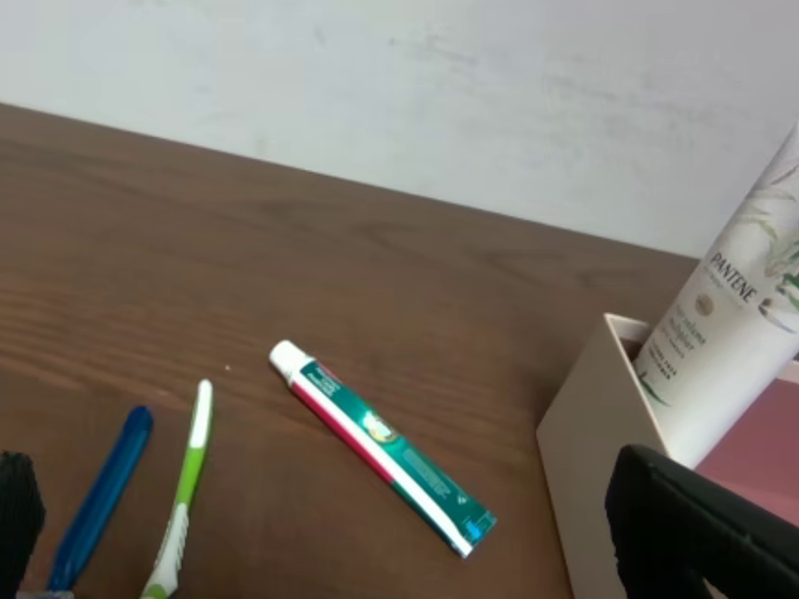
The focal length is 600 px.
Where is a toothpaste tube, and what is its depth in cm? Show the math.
Location: (450, 509)
Opposite edges: (279, 343), (479, 537)
Span in the image = √((479 - 279)² + (537 - 343)²) = 279 px
Real span ≈ 14.4 cm
Depth = focal length · real span / span in the image = 600 · 14.4 / 279 = 31.0 cm
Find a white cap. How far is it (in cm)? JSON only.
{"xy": [291, 359], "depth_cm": 34.0}
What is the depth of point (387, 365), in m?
0.383
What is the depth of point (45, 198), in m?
0.466
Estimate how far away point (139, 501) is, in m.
0.268
